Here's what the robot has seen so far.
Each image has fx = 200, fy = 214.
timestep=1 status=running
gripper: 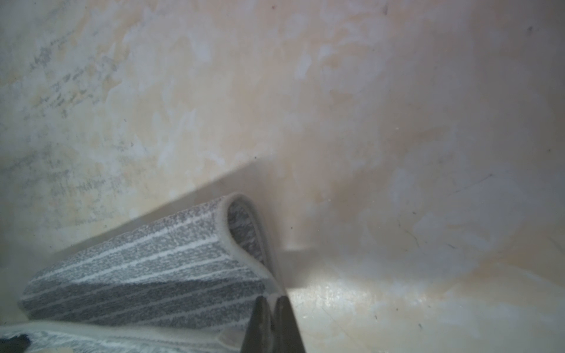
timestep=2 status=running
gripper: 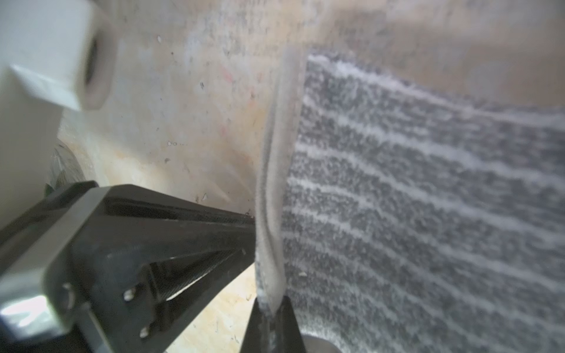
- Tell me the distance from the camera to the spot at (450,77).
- 2.8 inches
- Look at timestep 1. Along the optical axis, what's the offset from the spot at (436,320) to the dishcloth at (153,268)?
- 2.1 inches
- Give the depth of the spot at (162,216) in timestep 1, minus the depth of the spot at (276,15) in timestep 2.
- 2.4 inches
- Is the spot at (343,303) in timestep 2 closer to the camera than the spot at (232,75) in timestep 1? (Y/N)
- Y
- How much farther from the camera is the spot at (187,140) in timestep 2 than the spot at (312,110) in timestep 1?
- 1.2 inches
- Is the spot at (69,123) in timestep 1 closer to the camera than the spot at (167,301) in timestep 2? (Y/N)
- N
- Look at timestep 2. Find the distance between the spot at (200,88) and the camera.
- 5.0 inches
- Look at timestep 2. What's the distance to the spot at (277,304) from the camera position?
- 3.3 inches
